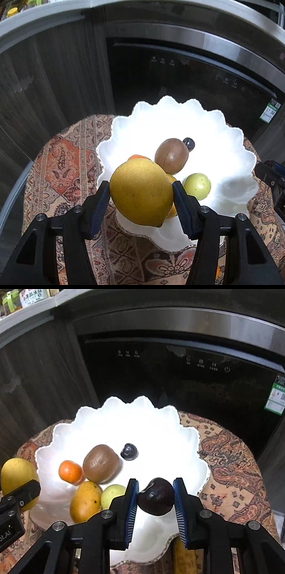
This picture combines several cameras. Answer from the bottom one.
| width of the dark cherry-like fruit seen at column 129, row 454 in scene | 1 inch |
| the kiwi seen at column 101, row 463 / the dark cherry-like fruit seen at column 129, row 454 distance | 2 inches |
| closer to camera (the kiwi seen at column 101, row 463 vs the dark cherry-like fruit seen at column 129, row 454) | the kiwi |
